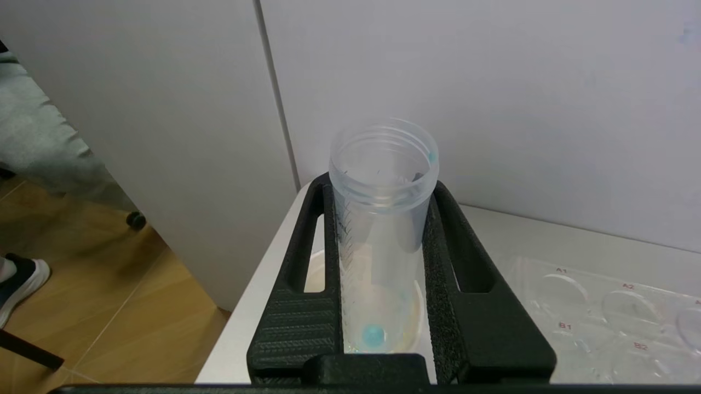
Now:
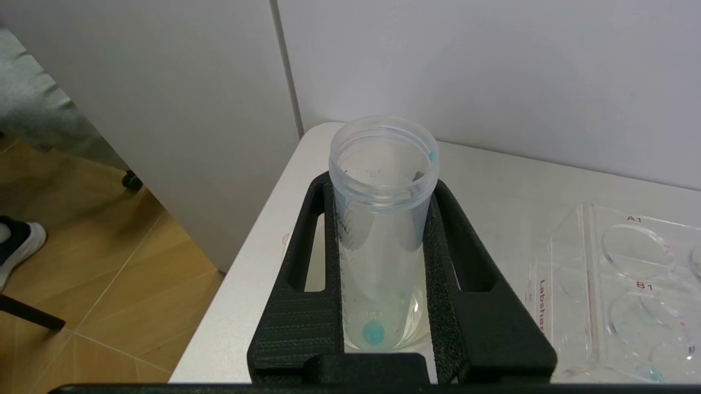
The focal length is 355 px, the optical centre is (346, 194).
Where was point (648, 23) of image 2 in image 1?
[566, 112]
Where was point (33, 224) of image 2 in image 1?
[38, 261]
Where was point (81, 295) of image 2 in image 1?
[81, 332]
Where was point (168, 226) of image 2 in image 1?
[170, 263]
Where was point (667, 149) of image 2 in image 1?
[601, 205]
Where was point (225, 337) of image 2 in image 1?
[229, 369]
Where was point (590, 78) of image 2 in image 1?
[531, 149]
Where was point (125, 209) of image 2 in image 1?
[128, 246]
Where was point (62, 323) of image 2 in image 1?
[61, 361]
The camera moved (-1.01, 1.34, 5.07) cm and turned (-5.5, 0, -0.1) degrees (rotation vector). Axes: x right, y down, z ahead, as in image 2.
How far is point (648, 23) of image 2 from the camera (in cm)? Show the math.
Same point in image 1: (566, 112)
Lens distortion: small
With the camera's turn undone = (566, 112) rotated by (5.5, 0, 0.1) degrees = (572, 76)
Disparity in x = 572 − 648 = -76 px
Pixels from centre = 572 − 346 = 226 px
Depth = (focal length × move right − pixels from centre × move ahead) / disparity = (355 × (-1.01) − 226 × 5.07) / (-76) = (-358.55 − 1145.82) / (-76) = -1504.37 / (-76) = 19.8 cm
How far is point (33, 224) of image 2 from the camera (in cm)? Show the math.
Same point in image 1: (38, 261)
Lens distortion: small
With the camera's turn undone = (38, 261) rotated by (5.5, 0, 0.1) degrees = (42, 226)
Disparity in x = 42 − 33 = 9 px, too small to triangulate
Depth by eye ≈ 126.7 cm
